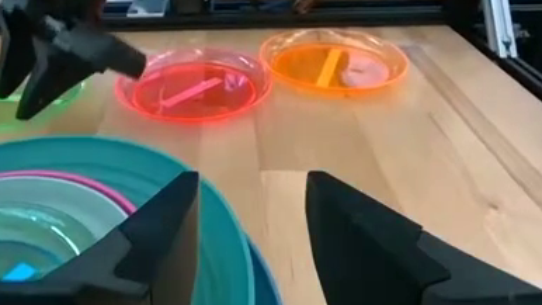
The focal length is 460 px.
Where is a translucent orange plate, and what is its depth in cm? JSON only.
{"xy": [334, 62], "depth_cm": 51.8}
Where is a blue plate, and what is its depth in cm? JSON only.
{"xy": [135, 169], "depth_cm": 31.0}
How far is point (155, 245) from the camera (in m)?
0.069
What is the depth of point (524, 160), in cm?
36.1
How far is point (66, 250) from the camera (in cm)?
24.9
